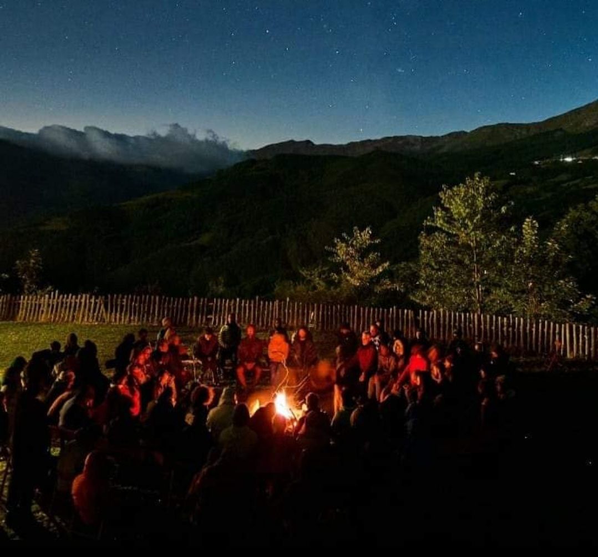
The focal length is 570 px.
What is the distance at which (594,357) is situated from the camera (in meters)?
16.7

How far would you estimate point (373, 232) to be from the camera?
213ft

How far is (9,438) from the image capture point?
279 inches

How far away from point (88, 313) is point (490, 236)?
54.8ft

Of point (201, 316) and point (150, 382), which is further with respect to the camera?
point (201, 316)

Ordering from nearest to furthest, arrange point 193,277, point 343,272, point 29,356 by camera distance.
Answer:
point 29,356 < point 343,272 < point 193,277

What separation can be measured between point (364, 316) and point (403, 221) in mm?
45064

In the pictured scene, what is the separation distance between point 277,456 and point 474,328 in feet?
45.1

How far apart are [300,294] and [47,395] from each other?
16.2m

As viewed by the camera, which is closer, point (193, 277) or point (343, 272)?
point (343, 272)

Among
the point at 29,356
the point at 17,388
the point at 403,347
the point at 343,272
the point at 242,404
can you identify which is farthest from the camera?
the point at 343,272

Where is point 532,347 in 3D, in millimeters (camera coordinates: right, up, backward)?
(7225, -2134, -17547)

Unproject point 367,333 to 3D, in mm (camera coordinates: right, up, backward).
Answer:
(1378, -1099, -11422)

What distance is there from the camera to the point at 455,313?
63.1 feet

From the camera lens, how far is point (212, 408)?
8.11m

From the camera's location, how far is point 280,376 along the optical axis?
41.4ft

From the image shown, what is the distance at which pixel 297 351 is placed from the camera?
12711mm

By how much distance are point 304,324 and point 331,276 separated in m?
4.97

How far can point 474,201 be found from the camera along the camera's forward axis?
21484 mm

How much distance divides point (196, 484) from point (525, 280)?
57.6 ft

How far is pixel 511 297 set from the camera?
67.1ft

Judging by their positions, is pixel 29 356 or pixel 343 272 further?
pixel 343 272

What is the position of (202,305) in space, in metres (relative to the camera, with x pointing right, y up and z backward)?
(-4.05, -1.13, -23.89)
